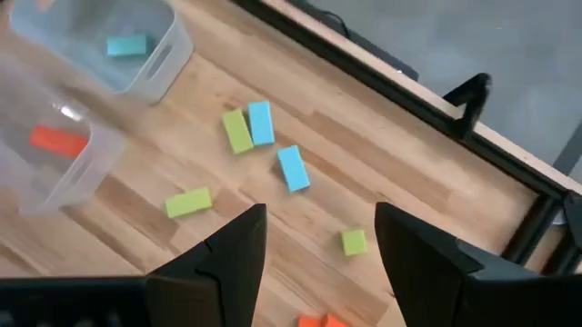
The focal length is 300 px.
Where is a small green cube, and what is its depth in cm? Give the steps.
Location: (354, 240)
Edges: (351, 229), (357, 255)
Span in pixels = √((357 - 351)² + (255 - 229)²) = 27 px
True span ≈ 3.4 cm
Distance = focal length × true span / span in pixels = 300 × 3.4 / 27 = 37.8 cm
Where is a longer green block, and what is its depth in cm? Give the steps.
Location: (188, 202)
Edges: (164, 210), (211, 195)
Span in pixels = √((211 - 164)² + (210 - 195)²) = 49 px
True span ≈ 6.9 cm
Distance = focal length × true span / span in pixels = 300 × 6.9 / 49 = 42.2 cm
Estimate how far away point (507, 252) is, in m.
0.401
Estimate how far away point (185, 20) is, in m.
0.455
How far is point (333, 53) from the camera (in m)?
0.430
